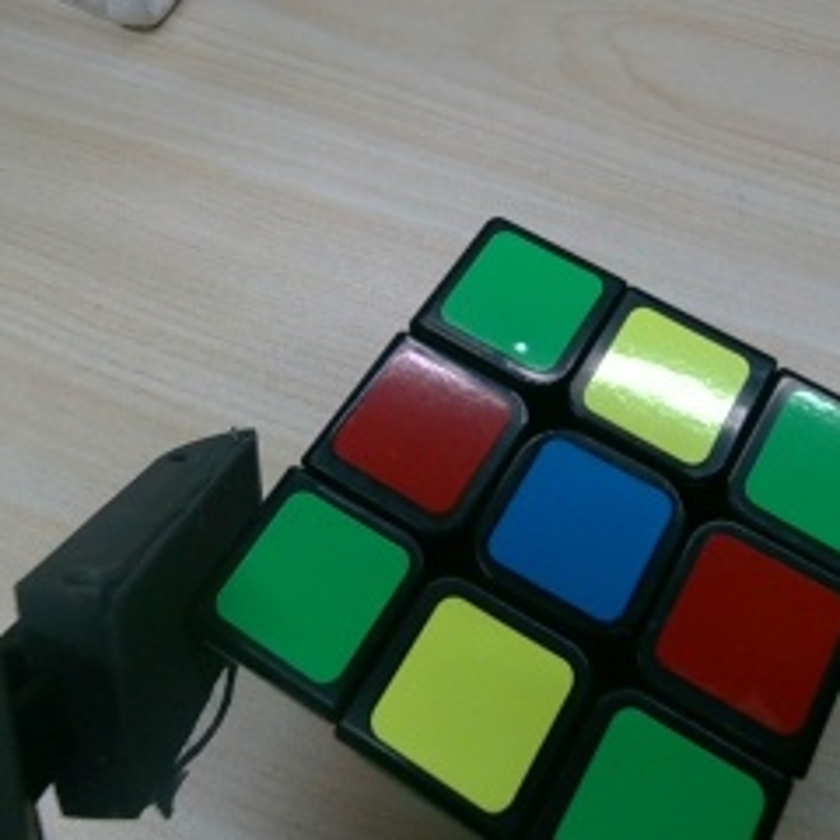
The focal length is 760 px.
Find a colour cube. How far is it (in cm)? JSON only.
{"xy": [554, 575], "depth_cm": 7.0}
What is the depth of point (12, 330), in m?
0.149
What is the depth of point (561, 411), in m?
0.078
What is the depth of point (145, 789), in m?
0.066
